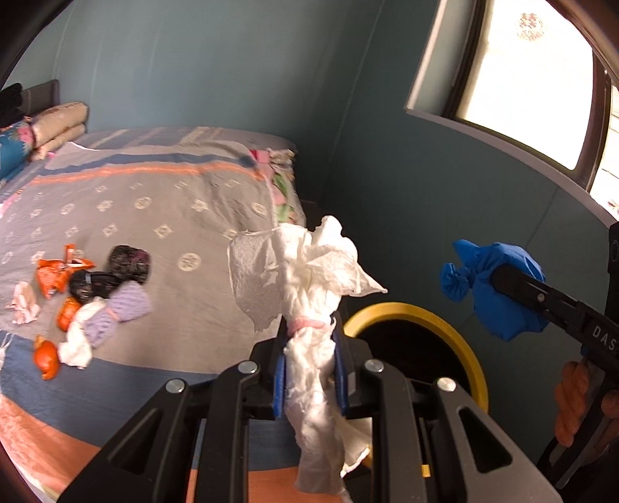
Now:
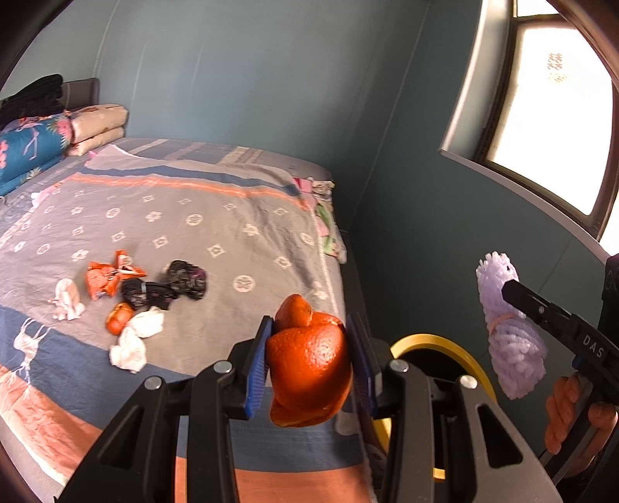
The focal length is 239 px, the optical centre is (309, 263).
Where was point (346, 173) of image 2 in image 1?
[312, 143]
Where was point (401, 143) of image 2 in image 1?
[366, 107]
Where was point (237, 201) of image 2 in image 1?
[189, 178]
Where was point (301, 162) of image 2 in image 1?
[263, 136]
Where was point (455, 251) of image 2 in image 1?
[426, 211]
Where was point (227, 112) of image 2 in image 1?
[185, 94]
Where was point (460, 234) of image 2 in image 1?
[430, 192]
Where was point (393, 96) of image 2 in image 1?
[356, 63]
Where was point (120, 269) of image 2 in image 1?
[69, 263]
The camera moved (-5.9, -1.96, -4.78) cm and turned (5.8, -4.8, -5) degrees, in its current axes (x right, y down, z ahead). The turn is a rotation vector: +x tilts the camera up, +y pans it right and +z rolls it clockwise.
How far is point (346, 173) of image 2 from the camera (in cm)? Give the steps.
Same point in image 1: (312, 143)
Lens distortion: too large to triangulate
Depth ≈ 166.5 cm
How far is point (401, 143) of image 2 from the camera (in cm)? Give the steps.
Same point in image 1: (366, 107)
Lens distortion: too large to triangulate
Depth ≈ 118.9 cm
